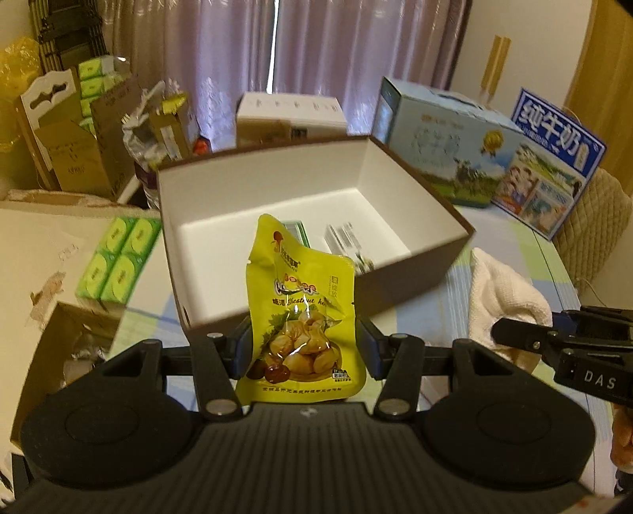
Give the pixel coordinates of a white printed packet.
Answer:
(348,248)

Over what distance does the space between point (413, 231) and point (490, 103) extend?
74.8cm

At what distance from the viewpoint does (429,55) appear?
1.03m

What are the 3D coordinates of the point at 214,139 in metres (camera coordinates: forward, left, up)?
(1.461, 0.518, 0.618)

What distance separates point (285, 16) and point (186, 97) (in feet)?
2.02

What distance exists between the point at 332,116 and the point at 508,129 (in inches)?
12.99

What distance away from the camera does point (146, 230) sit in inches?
25.92

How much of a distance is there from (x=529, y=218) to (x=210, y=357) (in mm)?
728

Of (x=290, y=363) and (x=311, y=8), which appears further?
(x=311, y=8)

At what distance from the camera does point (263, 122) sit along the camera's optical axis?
426 mm

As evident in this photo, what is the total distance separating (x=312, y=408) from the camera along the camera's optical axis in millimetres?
62

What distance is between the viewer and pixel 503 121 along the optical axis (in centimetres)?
43.4

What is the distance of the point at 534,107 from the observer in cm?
41.4

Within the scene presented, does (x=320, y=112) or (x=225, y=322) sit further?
(x=320, y=112)

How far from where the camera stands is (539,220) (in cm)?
53.6

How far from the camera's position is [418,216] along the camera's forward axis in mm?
420

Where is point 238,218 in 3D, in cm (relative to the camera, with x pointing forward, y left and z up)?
(45.9, 11.4, 5.7)

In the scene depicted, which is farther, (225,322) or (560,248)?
(560,248)
